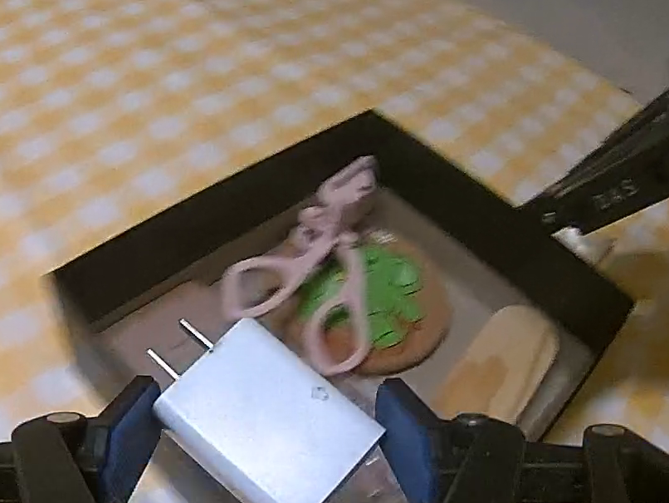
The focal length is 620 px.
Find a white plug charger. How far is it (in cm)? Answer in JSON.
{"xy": [250, 410], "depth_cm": 13.5}
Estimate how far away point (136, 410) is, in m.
0.126
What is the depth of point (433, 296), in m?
0.323
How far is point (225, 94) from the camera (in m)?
0.439
